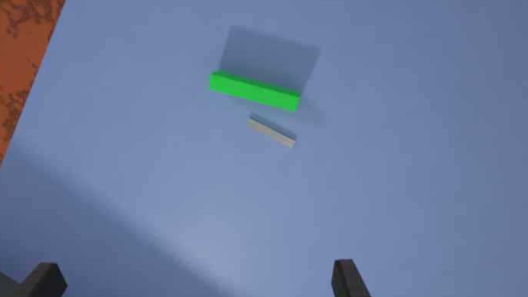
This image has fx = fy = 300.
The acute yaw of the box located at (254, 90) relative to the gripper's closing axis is 14°.
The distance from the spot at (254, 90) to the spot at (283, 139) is 2.9 inches.
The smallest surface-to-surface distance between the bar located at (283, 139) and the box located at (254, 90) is 1.1 inches.
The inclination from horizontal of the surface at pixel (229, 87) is 0°.
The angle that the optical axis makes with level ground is 68°.
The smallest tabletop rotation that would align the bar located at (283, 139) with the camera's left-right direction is 26°.
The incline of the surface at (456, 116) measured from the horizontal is 0°.
